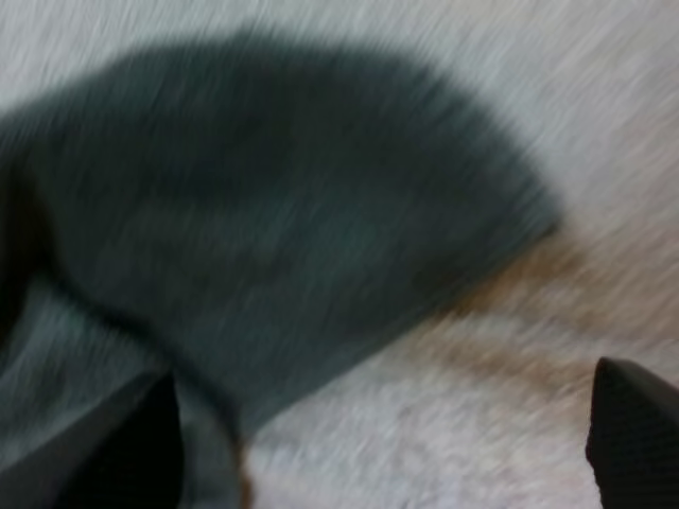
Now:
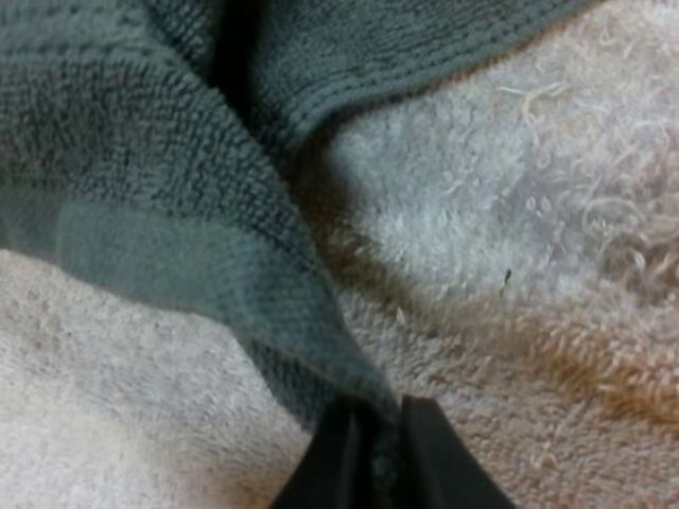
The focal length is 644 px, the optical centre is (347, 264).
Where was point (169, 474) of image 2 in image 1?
out of view
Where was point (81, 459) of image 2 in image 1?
out of view
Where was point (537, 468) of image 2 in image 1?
out of view
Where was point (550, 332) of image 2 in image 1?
out of view
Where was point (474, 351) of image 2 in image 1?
out of view
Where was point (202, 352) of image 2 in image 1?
out of view
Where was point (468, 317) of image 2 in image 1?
out of view
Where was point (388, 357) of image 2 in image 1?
out of view
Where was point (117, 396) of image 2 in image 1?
out of view
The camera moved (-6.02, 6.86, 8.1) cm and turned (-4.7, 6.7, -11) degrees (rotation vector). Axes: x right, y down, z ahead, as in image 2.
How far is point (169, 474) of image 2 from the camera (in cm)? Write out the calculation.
Same point in image 1: out of view, so can't triangulate
Estimated depth ≈ 18.2 cm
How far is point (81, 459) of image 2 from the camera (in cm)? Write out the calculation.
Same point in image 1: out of view, so can't triangulate
Estimated depth ≈ 18.9 cm
